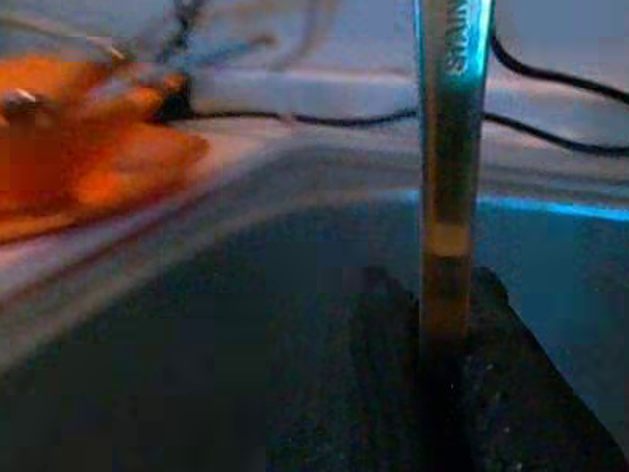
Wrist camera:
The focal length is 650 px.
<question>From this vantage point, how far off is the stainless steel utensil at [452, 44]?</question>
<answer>Estimated at 2.6 in.</answer>
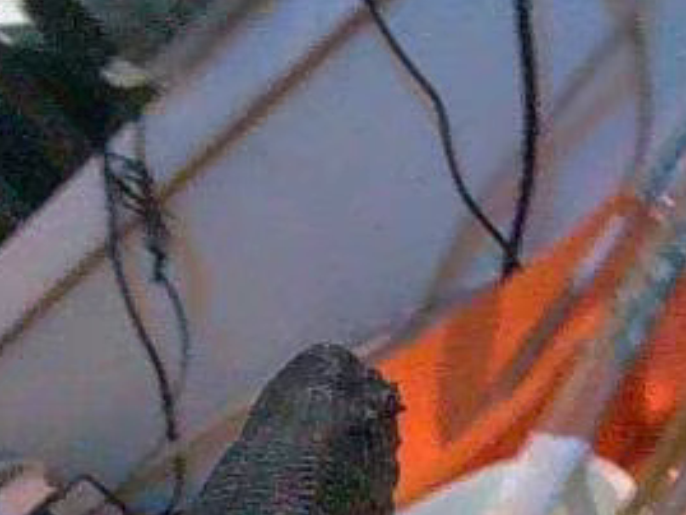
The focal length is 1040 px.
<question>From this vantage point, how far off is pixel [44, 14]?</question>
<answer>Estimated at 25.0 in.</answer>
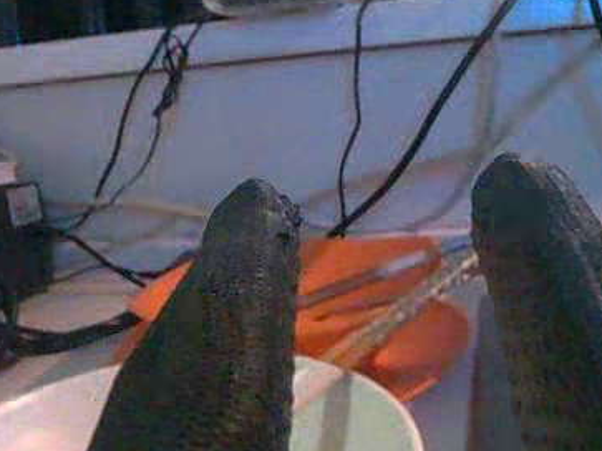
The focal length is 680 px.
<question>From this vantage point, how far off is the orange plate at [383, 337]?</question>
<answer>Estimated at 10.2 in.</answer>
